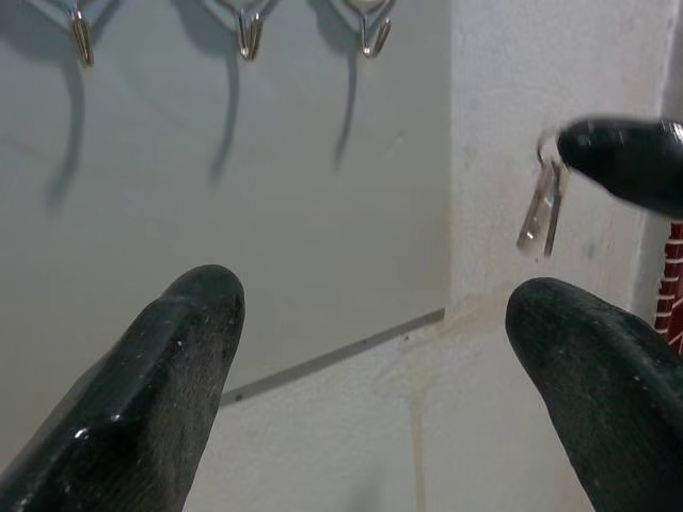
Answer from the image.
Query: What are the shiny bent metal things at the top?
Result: Small metal hooks
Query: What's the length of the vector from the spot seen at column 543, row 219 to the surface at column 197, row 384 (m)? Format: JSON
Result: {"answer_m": 0.314}
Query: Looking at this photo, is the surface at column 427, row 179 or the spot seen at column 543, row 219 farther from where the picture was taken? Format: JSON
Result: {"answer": "spot seen at column 543, row 219"}
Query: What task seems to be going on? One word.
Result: Hanging
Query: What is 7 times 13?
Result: It's 91
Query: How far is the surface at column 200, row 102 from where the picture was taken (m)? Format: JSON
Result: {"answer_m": 0.172}
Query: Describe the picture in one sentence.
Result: Dark gripper fingers reach toward a pale wall and panel, with shiny metal hooks along the top and a small shiny item near one fingertip.
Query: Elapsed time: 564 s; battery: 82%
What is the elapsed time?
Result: The elapsed time is 564 seconds.
